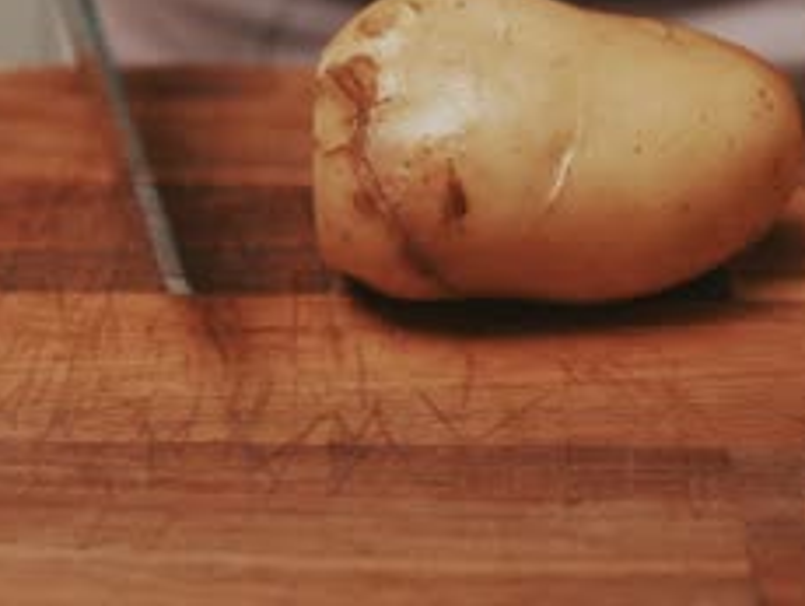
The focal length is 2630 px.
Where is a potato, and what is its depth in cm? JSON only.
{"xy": [540, 148], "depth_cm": 53.2}
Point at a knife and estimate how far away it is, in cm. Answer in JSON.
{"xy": [103, 71], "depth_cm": 61.3}
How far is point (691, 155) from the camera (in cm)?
54.2
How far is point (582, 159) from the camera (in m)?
0.54
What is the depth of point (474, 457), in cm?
51.2
